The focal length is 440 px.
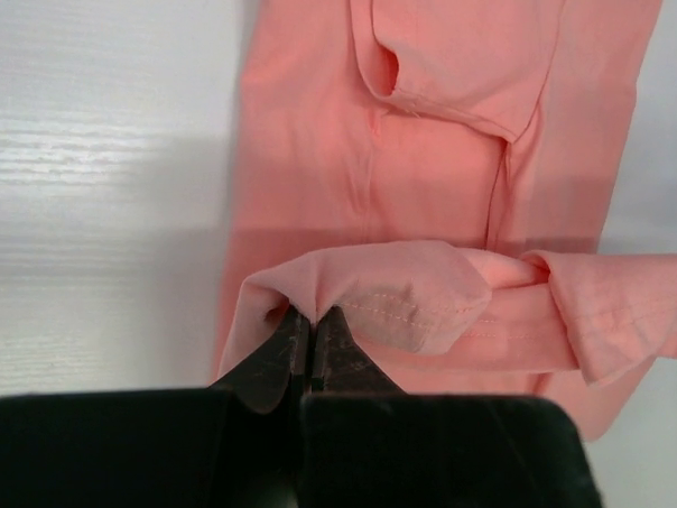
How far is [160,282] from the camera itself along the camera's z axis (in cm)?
21.2

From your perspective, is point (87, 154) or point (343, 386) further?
point (87, 154)

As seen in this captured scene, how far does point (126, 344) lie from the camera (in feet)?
0.692

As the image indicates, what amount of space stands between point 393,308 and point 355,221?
0.081 metres

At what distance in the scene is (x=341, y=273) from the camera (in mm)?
137

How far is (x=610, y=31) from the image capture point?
271 millimetres

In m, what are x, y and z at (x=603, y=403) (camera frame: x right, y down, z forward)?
(0.186, 0.105, 0.304)

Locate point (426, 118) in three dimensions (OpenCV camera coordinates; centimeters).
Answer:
(4.7, -7.3, 23.6)

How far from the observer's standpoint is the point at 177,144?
20.3 centimetres

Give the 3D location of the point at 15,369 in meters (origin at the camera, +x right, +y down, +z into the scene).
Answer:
(-0.147, 0.052, 0.196)

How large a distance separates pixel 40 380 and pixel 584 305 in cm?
25.4

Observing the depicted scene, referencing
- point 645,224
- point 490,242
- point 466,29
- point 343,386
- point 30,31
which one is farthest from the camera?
point 645,224

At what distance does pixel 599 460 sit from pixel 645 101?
277 millimetres

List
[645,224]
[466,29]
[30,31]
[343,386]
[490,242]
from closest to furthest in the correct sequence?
[343,386] < [30,31] < [466,29] < [490,242] < [645,224]

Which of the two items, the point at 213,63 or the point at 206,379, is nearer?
the point at 213,63

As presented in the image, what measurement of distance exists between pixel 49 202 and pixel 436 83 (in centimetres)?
18.8

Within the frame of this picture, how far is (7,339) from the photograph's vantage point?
0.193m

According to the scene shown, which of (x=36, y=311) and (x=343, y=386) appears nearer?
(x=343, y=386)

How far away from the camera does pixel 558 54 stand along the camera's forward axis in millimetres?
257

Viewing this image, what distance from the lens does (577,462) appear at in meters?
0.031

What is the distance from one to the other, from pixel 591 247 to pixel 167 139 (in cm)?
26.5

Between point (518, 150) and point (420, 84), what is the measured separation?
0.077 m

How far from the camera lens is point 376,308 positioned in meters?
0.150
